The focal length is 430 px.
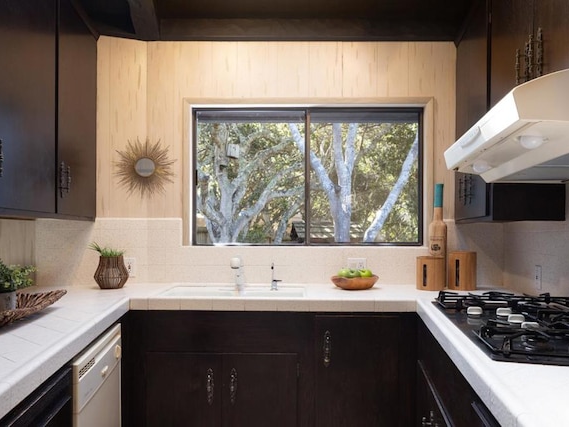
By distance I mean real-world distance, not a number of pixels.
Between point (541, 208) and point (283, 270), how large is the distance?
1375mm

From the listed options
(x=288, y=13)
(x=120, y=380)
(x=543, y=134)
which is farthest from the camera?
(x=288, y=13)

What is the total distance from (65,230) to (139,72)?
1032 mm

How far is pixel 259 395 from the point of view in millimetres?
2047

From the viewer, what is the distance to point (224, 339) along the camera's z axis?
6.80 ft

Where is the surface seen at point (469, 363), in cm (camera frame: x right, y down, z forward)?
(46, 37, 108)

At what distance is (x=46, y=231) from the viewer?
98.8 inches

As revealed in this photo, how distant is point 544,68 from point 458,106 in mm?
1145

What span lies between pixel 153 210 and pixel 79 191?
446 mm

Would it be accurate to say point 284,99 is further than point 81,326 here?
Yes

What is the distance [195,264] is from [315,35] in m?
1.54

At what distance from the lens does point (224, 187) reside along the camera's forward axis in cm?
273

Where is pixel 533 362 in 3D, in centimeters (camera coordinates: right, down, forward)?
(59, 35, 102)

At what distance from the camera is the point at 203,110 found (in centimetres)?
271

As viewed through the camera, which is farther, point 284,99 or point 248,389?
point 284,99

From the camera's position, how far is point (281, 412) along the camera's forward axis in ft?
6.71

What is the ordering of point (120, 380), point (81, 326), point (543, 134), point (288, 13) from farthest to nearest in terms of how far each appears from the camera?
1. point (288, 13)
2. point (120, 380)
3. point (81, 326)
4. point (543, 134)

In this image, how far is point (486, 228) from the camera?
2529 mm

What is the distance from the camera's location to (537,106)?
104cm

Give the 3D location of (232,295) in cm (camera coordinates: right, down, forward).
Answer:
(-29, 46, 241)

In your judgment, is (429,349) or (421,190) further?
(421,190)

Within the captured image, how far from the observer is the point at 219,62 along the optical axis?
103 inches

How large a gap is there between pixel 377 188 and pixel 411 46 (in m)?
0.87
